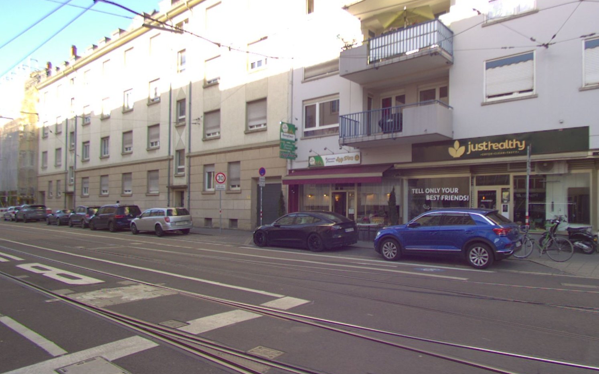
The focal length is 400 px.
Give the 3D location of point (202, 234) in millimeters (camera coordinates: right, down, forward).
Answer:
(-5145, 2493, 21725)

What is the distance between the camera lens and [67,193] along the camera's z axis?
41311 mm

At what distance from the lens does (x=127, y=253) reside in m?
12.8

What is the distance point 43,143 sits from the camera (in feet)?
153

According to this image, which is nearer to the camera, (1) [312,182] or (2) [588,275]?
(2) [588,275]

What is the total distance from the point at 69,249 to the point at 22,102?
4098 centimetres

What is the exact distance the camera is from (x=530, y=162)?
13787mm

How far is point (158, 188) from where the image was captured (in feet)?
97.6

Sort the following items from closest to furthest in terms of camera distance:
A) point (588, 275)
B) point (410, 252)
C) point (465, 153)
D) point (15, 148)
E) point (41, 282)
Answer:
point (41, 282), point (588, 275), point (410, 252), point (465, 153), point (15, 148)

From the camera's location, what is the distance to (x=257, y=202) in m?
22.5

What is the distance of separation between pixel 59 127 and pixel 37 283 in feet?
139

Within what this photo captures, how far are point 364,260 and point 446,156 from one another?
5829 mm

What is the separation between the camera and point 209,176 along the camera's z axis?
25.9 m

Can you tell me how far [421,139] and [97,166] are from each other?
31024 millimetres

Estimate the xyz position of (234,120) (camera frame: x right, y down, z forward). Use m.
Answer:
(-3.68, -3.72, 23.54)

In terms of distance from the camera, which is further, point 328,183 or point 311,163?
point 311,163

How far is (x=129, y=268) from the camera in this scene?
9.62m

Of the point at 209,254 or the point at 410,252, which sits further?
the point at 209,254

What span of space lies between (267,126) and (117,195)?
18155 millimetres

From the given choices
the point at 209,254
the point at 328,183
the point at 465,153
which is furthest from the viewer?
the point at 328,183

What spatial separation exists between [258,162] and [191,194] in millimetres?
6669

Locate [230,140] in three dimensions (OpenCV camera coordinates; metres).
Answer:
(-3.98, -2.65, 23.81)

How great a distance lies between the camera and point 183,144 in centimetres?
2729
